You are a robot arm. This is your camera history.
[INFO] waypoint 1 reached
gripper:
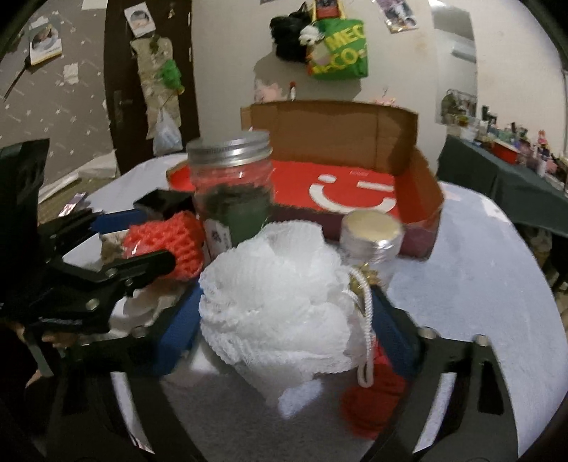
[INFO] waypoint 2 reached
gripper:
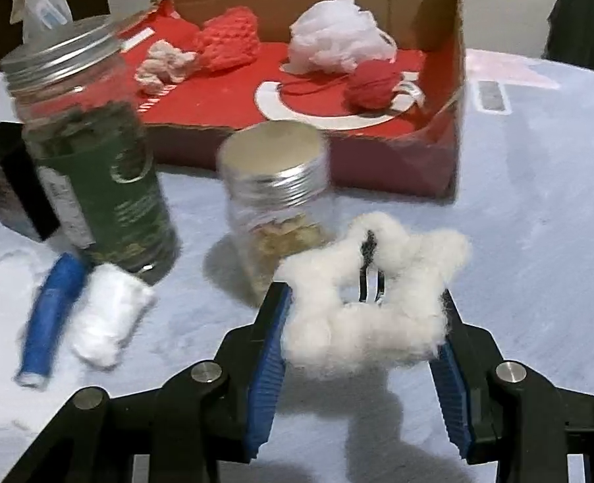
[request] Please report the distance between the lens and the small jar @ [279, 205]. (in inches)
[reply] 5.4
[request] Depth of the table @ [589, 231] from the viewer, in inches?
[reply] 7.4
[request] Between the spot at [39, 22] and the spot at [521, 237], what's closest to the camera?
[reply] spot at [521, 237]
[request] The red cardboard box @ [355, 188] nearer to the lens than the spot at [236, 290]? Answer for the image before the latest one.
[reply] no
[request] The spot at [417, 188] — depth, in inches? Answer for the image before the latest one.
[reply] 10.0
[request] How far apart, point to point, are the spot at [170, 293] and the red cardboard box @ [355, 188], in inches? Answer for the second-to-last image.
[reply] 11.9
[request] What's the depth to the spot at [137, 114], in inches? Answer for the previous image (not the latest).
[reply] 40.7
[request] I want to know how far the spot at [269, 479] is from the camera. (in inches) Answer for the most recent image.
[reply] 5.1
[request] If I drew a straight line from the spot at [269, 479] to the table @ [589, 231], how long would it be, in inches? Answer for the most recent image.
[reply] 8.1
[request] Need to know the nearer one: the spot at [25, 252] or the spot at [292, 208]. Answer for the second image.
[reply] spot at [292, 208]
